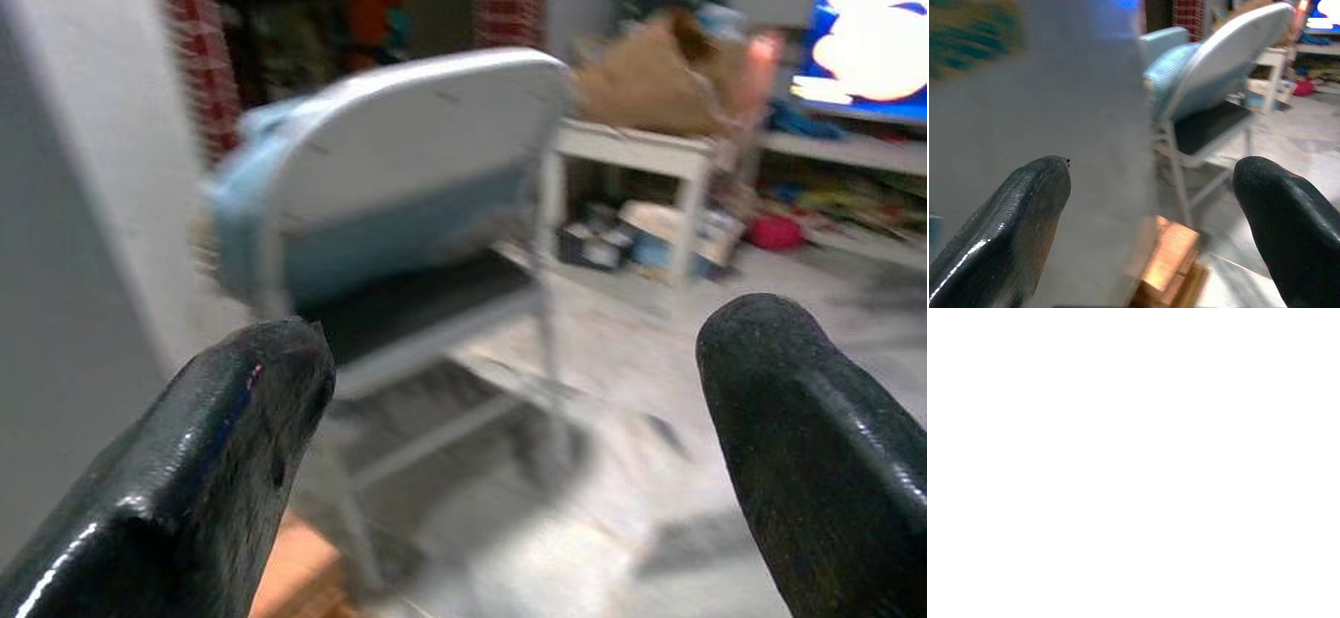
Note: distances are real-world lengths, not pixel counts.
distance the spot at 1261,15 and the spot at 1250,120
14.9 inches or so.
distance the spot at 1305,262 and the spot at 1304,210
0.5 inches or so.
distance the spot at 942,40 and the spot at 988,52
1.3 inches or so.
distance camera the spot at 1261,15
The spot at 1261,15 sits about 23.0 inches away.
